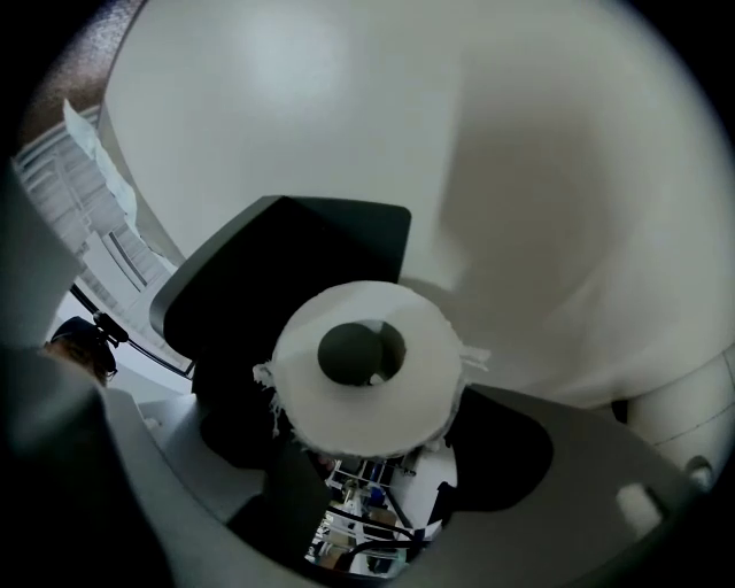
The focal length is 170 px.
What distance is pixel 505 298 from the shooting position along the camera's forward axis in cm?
12.5

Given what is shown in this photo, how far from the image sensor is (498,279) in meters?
0.120

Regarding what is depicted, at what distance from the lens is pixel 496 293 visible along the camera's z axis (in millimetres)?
125
